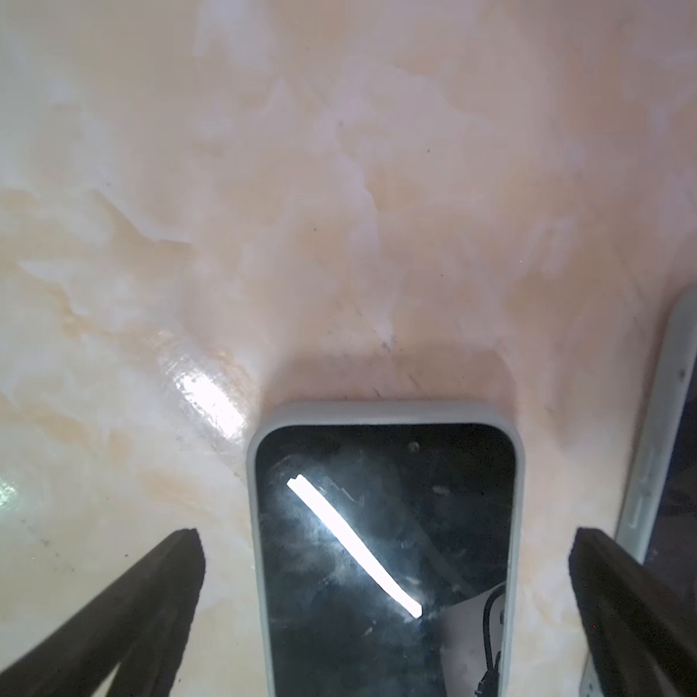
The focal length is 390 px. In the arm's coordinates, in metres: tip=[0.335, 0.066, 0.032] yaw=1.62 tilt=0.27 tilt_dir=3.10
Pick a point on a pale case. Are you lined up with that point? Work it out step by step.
Pale case: pixel (384, 412)
Going straight down, the gripper lands at: (381, 509)
Error right in the picture ≈ 0.000 m
Error up in the picture ≈ 0.027 m
Picture right, in the arm's axes = (cos(yaw), sin(yaw)) = (cos(1.62), sin(1.62)) = (-0.049, 0.999)
Picture up, in the arm's axes = (-sin(yaw), cos(yaw)) = (-0.999, -0.049)
Move = error right · picture right + error up · picture up = 0.000 · (-0.049, 0.999) + 0.027 · (-0.999, -0.049) = (-0.027, -0.001) m
New position = tip + move = (0.335, 0.066) + (-0.027, -0.001) = (0.308, 0.065) m
Distance to move = √((-0.027)² + (-0.001)²) = 0.027 m
Lined up (within 0.02 m)? 0.027 ≥ 0.02, so no
